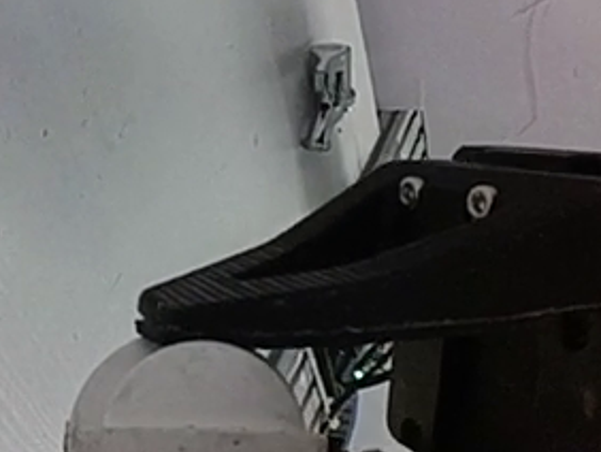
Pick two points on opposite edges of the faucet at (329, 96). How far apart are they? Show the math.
Real span ≈ 7.7 cm
Endpoints: (326, 150), (333, 42)
Span in pixels = √((333 − 326)² + (150 − 42)²) = 108 px
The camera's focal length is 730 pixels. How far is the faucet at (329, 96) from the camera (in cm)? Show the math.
Depth = focal length × real span ÷ span in pixels = 730 × 7.7 ÷ 108 = 52.0 cm
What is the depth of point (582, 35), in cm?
56.8
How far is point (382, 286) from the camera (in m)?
0.11
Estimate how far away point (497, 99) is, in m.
0.63
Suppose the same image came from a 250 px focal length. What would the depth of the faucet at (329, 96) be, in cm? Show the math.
Depth = focal length × real span ÷ span in pixels = 250 × 7.7 ÷ 108 = 17.8 cm
